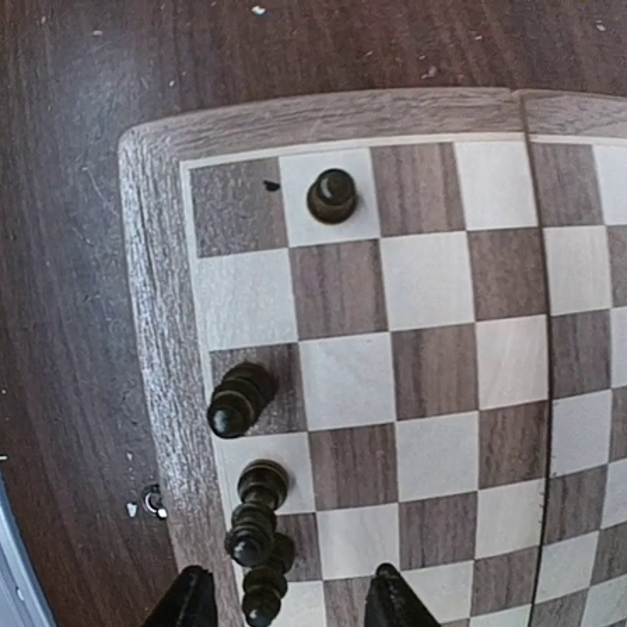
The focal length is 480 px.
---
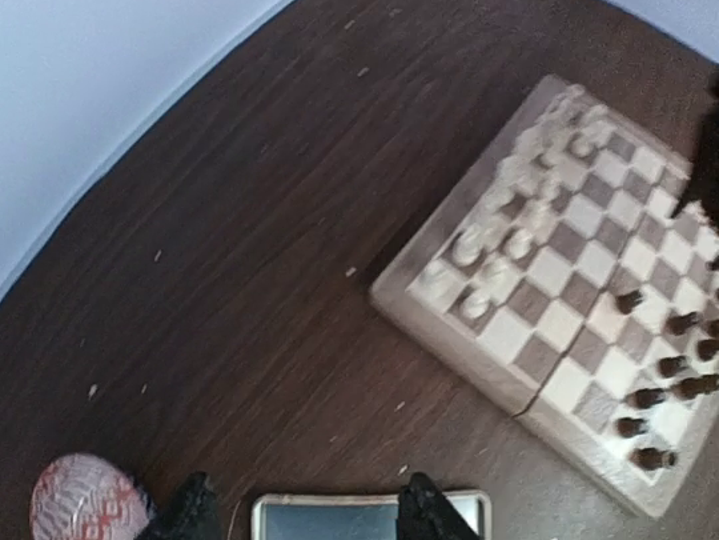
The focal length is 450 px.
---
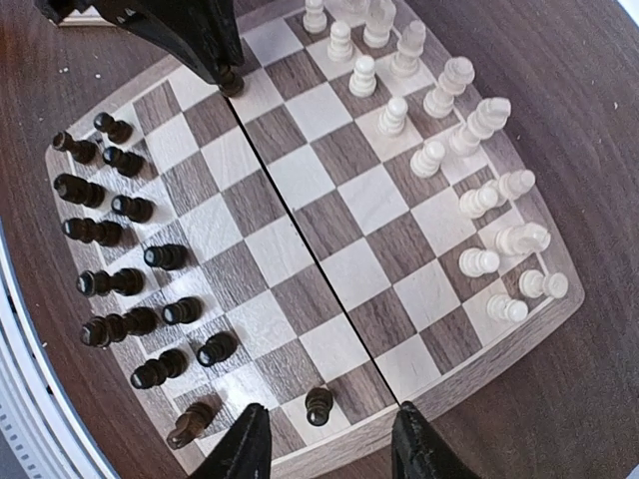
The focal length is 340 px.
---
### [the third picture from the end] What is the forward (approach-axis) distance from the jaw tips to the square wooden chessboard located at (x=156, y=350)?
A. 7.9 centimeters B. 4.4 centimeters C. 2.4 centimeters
A

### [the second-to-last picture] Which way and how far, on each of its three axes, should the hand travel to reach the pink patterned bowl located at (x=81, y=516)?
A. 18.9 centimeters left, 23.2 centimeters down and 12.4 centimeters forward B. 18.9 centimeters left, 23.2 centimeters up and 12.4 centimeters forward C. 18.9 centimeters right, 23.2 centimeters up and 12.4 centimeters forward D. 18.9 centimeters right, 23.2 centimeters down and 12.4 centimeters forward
A

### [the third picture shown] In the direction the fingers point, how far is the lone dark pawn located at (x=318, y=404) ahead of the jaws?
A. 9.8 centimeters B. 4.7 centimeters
B

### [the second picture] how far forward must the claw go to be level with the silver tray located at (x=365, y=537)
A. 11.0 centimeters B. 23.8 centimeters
A

